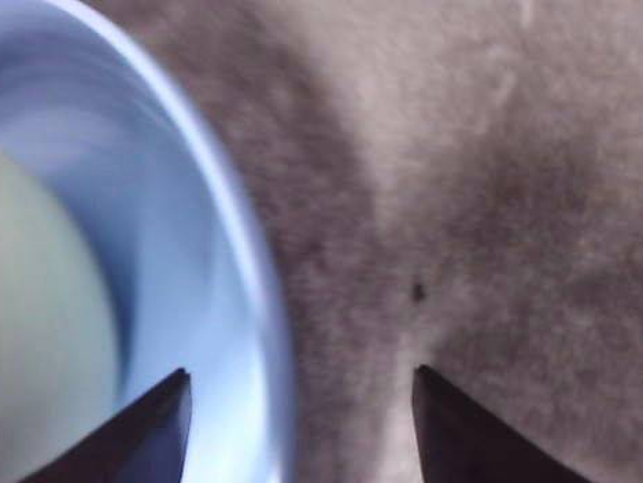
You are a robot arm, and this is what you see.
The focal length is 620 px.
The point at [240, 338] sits 5.4 inches from the camera.
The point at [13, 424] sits 4.2 inches from the camera.
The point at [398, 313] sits 5.0 inches from the camera.
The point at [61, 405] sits 4.6 inches from the camera.
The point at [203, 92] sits 5.8 inches from the camera.
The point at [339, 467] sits 5.5 inches from the camera.
